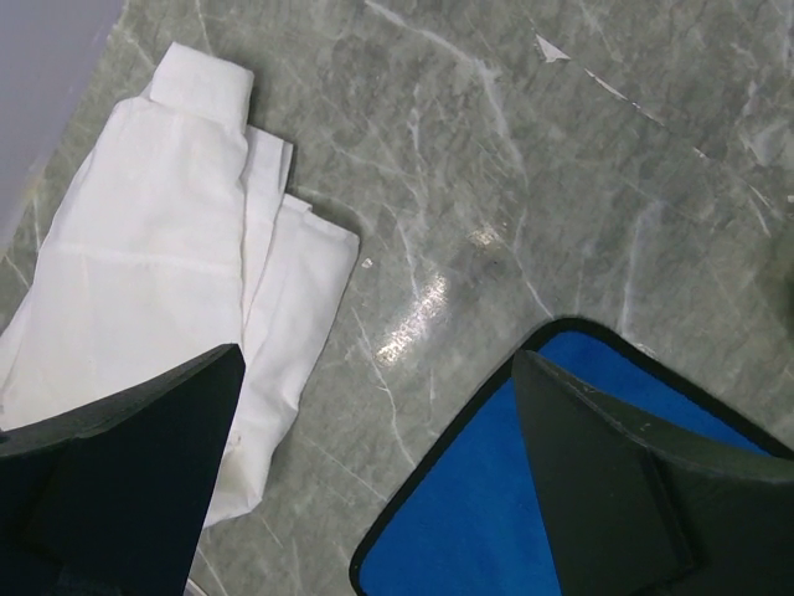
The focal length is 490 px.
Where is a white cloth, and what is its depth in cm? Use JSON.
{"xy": [178, 253], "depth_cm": 35.2}
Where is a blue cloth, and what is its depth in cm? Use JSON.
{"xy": [467, 534], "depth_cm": 34.6}
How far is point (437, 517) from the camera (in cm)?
35.0
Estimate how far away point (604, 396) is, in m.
0.10
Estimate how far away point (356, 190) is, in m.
0.34
